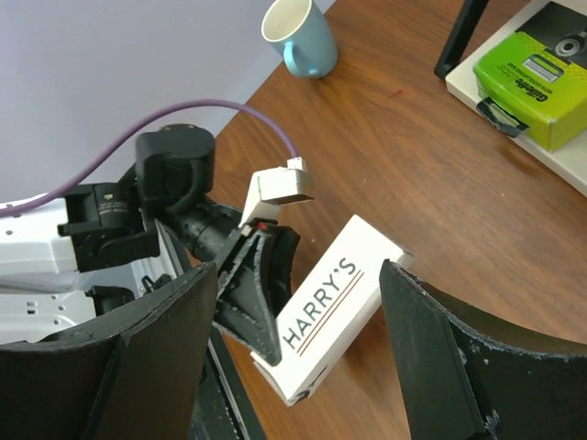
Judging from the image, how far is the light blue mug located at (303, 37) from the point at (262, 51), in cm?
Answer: 17 centimetres.
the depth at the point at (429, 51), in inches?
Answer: 18 inches.
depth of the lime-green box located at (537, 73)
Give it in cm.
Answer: 31 centimetres.
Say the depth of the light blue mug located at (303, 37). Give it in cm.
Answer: 48 centimetres.
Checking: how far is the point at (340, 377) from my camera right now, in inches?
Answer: 16 inches.
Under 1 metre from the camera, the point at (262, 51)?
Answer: Yes.
